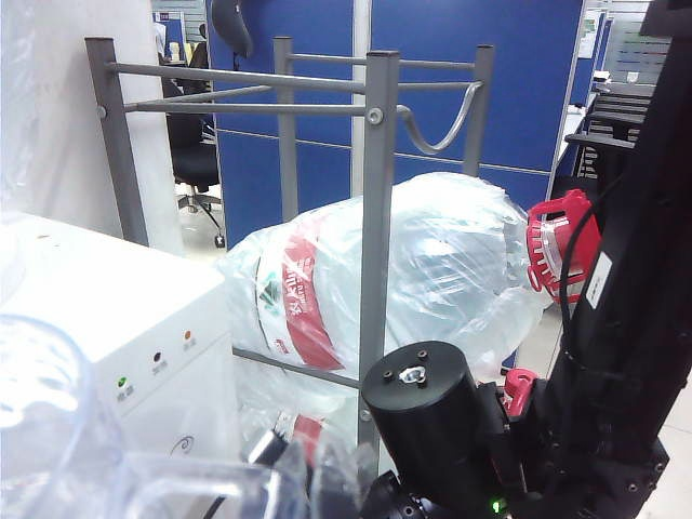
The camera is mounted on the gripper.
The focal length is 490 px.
Input: please estimate depth for point (539, 78)
Use m.
Output: 1.37
Input: please estimate depth for point (501, 96)
Use m.
Output: 1.43
Input: please estimate depth for point (620, 497)
Use m.
Output: 0.24
Input: please estimate depth for point (626, 64)
Use m.
Output: 3.10
Input: please estimate depth for point (492, 240)
Use m.
Output: 0.50
